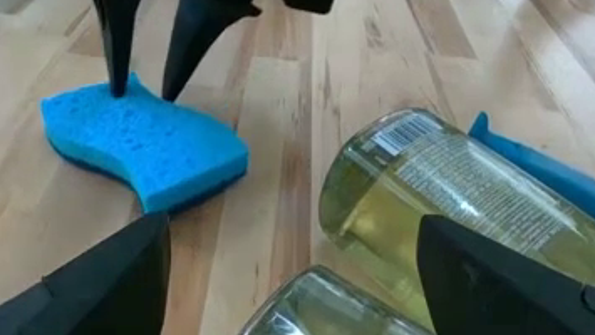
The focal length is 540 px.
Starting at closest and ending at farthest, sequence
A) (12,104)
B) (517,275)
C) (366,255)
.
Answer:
(517,275)
(366,255)
(12,104)

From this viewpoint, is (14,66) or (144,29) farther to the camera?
(144,29)

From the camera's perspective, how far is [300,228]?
0.274 meters

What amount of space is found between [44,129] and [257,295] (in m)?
0.161

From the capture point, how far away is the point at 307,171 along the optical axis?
308mm

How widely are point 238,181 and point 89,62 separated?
0.496 feet

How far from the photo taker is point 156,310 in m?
0.093

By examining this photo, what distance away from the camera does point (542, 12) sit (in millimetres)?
557

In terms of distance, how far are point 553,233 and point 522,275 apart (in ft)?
0.443

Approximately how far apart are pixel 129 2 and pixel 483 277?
0.247 metres

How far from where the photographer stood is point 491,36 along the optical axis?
49.1cm

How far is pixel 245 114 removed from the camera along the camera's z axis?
34.2 centimetres

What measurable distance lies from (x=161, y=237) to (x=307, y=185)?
208 mm

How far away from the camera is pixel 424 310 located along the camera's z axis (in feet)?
0.734

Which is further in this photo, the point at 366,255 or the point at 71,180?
the point at 71,180

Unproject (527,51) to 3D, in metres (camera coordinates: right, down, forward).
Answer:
(0.197, -0.101, 0.480)

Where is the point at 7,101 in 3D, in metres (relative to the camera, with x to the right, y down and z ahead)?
(-0.176, -0.040, 0.315)

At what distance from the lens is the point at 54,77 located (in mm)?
341

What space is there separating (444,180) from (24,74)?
27.2 cm

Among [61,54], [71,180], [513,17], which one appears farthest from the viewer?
[513,17]

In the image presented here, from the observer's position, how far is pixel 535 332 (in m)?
0.074

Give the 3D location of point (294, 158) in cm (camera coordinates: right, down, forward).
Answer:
(-0.3, -0.6, 31.6)

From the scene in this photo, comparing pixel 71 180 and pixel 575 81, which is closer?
pixel 71 180
